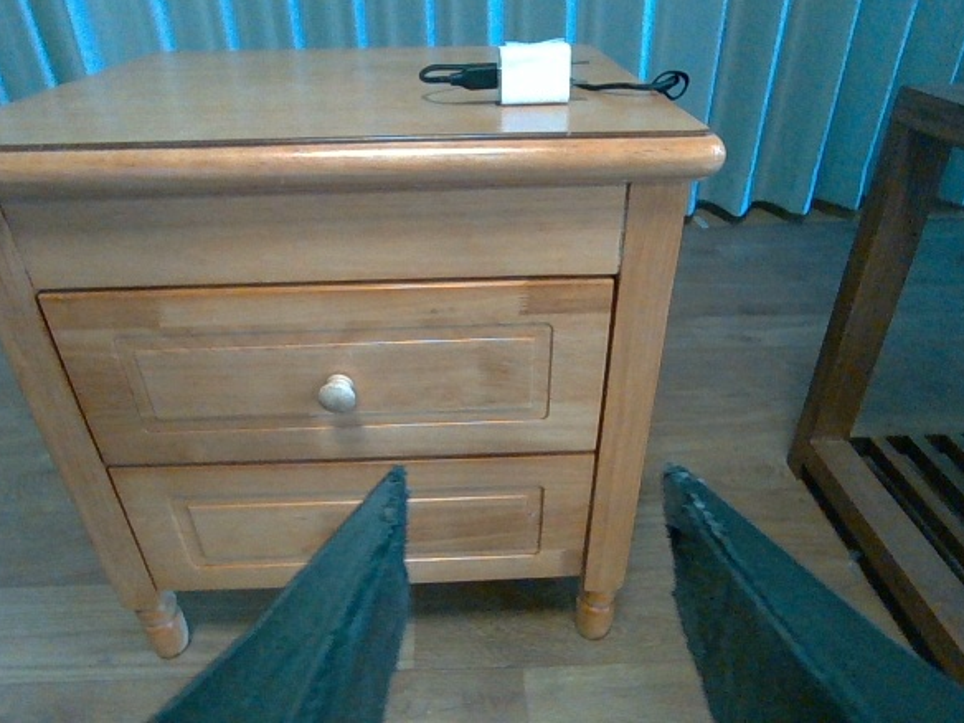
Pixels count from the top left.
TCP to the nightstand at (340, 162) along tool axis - 29 centimetres
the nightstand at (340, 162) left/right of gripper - Left
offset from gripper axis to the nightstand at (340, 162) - Left: 8 centimetres, then down: 3 centimetres
